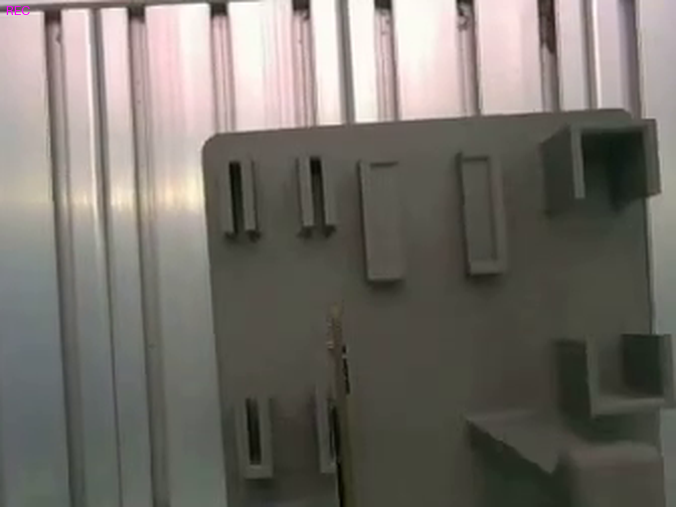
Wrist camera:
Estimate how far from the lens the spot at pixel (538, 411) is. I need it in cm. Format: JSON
{"answer_cm": 38}

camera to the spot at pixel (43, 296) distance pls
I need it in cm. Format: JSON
{"answer_cm": 37}

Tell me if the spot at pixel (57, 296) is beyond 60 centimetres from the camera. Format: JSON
{"answer": false}

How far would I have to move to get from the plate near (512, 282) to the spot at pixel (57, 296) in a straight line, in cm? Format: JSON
{"answer_cm": 22}

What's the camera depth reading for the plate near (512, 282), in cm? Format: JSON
{"answer_cm": 38}

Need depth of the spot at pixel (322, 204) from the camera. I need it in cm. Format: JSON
{"answer_cm": 36}

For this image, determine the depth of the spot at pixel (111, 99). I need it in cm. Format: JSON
{"answer_cm": 38}

